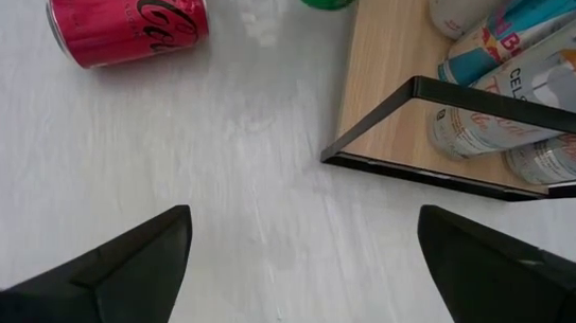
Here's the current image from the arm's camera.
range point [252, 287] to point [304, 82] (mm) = 204
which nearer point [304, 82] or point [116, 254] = point [116, 254]
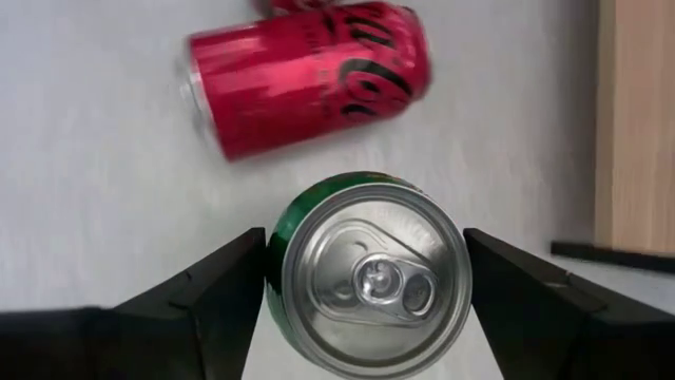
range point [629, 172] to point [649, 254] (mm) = 51
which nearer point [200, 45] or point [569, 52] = point [200, 45]
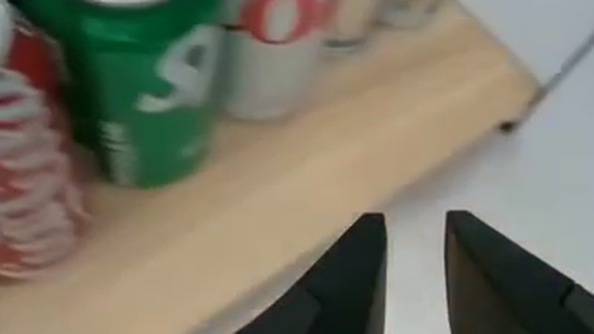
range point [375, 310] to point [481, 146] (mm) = 313
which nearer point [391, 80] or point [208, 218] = point [208, 218]
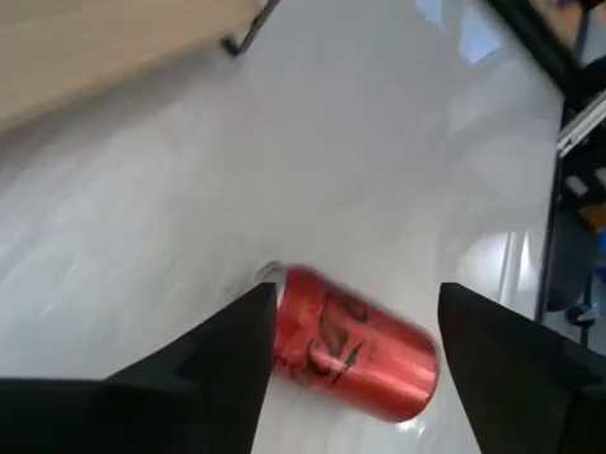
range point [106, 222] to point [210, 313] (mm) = 78
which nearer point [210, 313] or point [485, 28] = point [210, 313]
